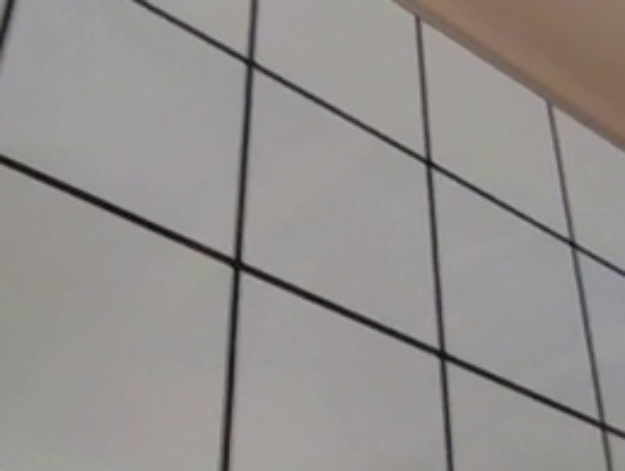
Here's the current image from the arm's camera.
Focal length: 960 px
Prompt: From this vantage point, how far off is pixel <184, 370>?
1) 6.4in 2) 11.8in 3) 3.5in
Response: 2

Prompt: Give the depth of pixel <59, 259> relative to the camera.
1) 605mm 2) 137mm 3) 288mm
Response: 3

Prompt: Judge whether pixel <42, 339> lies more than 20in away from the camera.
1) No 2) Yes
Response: 1

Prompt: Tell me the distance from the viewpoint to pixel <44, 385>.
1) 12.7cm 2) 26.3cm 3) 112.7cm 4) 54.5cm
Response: 2

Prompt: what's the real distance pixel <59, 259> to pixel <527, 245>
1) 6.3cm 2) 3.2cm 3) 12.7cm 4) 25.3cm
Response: 4

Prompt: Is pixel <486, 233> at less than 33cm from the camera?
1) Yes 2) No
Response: 2

